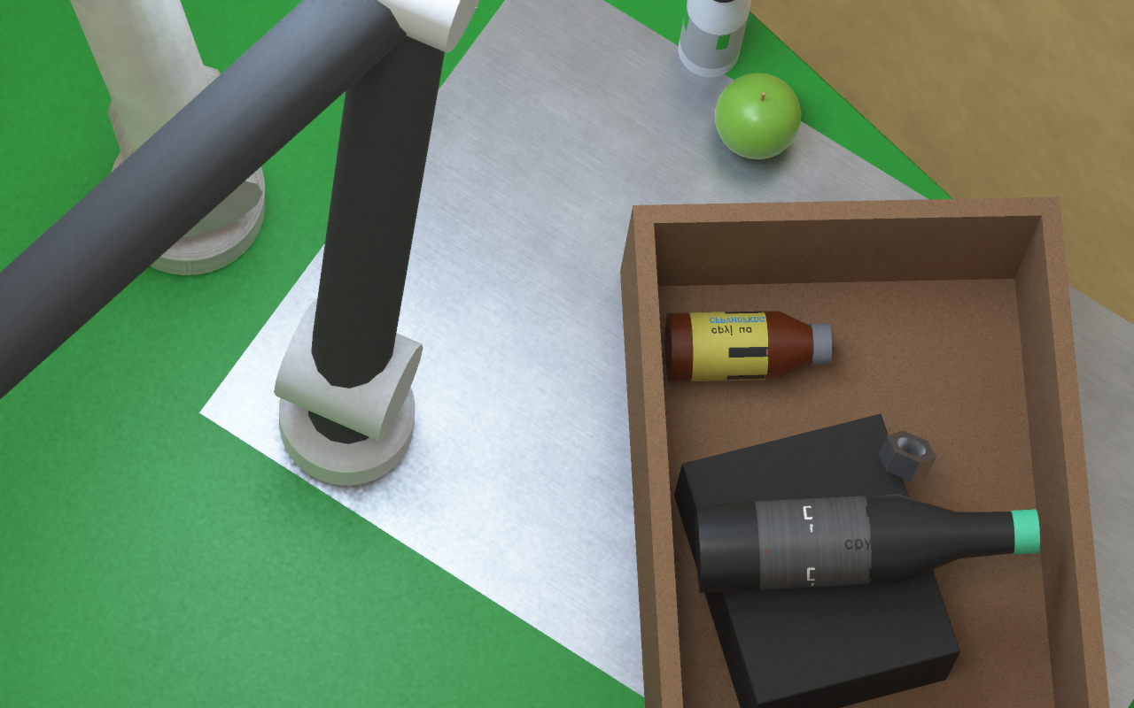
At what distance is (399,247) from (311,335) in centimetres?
18.0

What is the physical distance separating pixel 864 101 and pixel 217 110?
1519mm

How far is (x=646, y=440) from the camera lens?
9.361 ft

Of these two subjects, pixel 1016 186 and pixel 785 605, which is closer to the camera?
pixel 785 605

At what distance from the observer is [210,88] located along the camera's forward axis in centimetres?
244.3

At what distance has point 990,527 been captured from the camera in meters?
2.837

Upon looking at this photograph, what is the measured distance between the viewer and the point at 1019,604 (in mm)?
2948

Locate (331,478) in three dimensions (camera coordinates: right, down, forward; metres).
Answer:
(-0.165, 0.087, 2.938)

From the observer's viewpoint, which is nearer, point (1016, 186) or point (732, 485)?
point (732, 485)

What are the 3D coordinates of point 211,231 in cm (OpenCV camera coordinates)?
(-25.3, -8.7, 297.9)

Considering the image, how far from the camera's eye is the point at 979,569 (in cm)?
295.6

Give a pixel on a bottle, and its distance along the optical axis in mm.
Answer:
(845, 541), 2820 mm

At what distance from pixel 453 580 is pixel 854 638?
0.942ft

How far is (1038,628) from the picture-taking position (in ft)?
9.655

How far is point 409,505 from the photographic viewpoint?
2.950 meters

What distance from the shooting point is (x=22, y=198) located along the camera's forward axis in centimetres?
301.6

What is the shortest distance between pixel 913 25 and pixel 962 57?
0.058 m

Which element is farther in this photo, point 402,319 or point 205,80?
point 402,319
